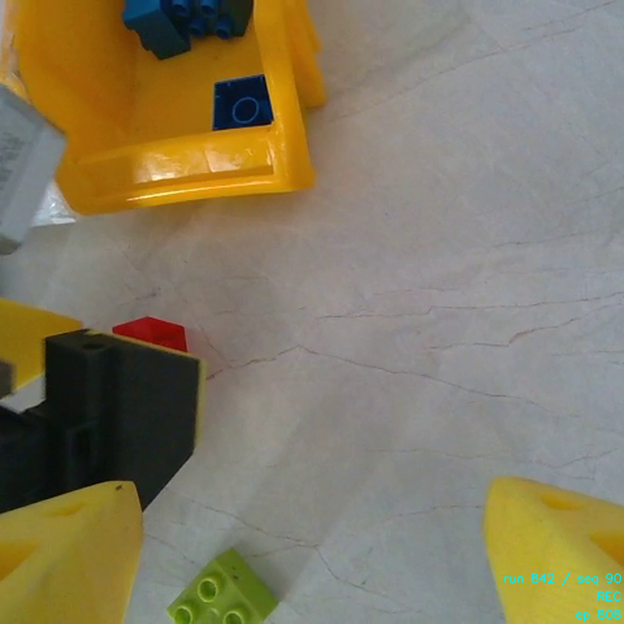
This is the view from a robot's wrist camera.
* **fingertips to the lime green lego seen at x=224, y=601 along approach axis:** 2.6in
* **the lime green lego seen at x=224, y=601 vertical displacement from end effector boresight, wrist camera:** down 4.9in
